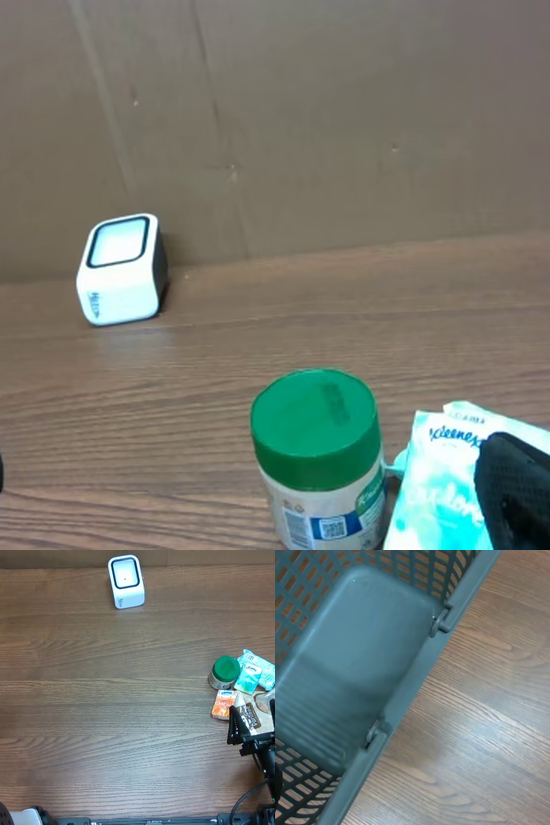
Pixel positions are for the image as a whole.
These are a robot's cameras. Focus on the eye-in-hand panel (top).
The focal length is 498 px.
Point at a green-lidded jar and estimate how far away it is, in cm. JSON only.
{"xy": [318, 455], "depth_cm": 22.4}
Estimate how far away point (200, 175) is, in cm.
62.8
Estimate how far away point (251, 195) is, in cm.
62.5
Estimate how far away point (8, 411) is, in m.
0.453
